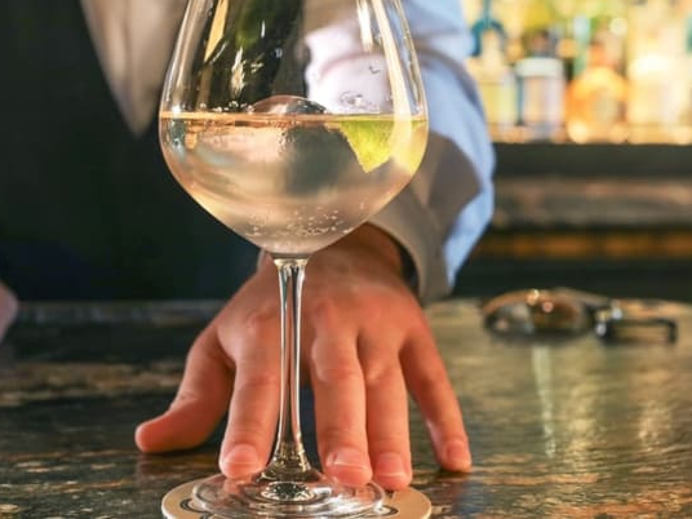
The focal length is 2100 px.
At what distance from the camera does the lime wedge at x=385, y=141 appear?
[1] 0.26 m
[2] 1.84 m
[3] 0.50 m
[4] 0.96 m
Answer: 4
